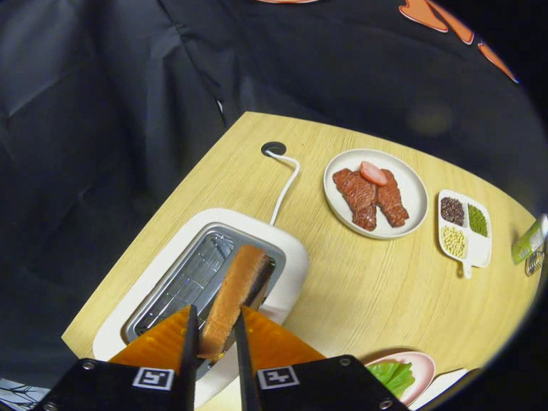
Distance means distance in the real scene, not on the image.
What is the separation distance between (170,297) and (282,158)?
1.253ft

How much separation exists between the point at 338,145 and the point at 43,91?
0.735 meters

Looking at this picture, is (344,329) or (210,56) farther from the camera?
(210,56)

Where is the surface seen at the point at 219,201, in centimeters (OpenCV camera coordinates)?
(-10.3, -0.9, 43.8)

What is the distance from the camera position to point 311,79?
58.9 cm

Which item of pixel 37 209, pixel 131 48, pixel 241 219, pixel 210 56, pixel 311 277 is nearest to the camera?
pixel 241 219

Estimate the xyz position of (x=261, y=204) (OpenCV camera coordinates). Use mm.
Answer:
(-22, -2, 422)

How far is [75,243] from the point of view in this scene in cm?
51.9

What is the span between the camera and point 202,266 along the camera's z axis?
0.186 m

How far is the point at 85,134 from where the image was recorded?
46.7 centimetres

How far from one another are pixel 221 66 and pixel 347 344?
0.913m

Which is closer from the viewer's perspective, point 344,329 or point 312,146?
point 344,329

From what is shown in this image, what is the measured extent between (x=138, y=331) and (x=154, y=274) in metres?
0.063

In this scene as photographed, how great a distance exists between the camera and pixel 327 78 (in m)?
0.558

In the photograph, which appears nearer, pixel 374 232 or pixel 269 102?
pixel 374 232

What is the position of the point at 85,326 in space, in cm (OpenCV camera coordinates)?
(-33.0, 26.3, 27.0)

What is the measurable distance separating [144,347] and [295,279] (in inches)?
4.83

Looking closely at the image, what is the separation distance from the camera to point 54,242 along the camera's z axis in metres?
0.446

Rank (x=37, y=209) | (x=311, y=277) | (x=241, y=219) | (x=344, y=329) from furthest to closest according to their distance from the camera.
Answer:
(x=37, y=209) → (x=311, y=277) → (x=344, y=329) → (x=241, y=219)

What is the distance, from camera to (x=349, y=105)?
59.7cm

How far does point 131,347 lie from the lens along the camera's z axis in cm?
7.1

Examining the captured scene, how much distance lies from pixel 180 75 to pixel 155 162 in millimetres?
379

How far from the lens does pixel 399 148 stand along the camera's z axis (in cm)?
48.3
